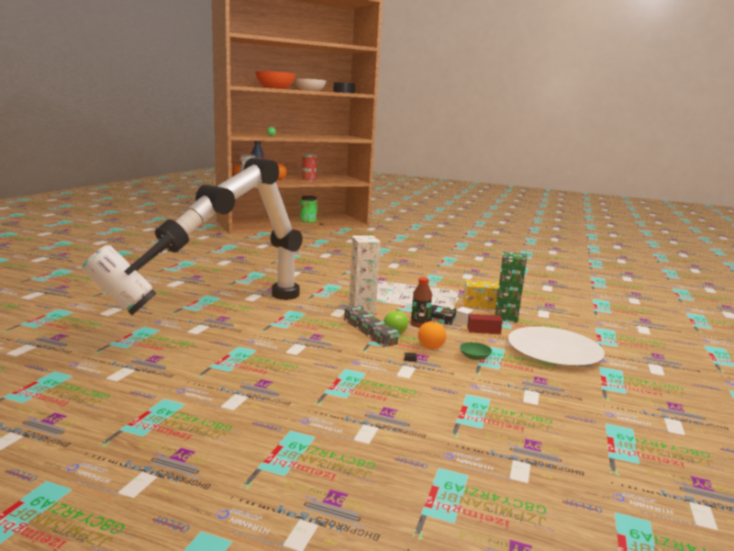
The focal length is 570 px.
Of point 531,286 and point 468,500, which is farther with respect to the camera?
point 531,286

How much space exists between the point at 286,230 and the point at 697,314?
1332 millimetres

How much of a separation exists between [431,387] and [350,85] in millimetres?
1812

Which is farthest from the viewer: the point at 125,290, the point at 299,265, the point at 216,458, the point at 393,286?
the point at 299,265

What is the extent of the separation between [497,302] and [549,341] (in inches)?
7.64

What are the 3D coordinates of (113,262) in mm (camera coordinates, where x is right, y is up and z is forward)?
(-557, 29, 1255)

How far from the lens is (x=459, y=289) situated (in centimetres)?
194.5

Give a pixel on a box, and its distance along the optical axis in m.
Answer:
[510, 286], 1.648 m

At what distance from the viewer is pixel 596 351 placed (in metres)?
1.467

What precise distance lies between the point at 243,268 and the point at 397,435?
1.136 m

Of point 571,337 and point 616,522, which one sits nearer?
point 616,522

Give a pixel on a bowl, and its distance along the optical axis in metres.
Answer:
(475, 350), 1.453 metres

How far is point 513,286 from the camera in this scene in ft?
5.400

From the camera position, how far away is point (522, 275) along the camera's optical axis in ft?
5.349

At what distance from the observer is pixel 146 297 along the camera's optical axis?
4.188 ft

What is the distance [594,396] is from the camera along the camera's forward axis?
1267 mm

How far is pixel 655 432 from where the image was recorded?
3.719ft

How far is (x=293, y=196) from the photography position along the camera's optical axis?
288.8 cm

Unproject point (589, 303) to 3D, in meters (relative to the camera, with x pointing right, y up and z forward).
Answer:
(0.731, -0.092, 1.881)
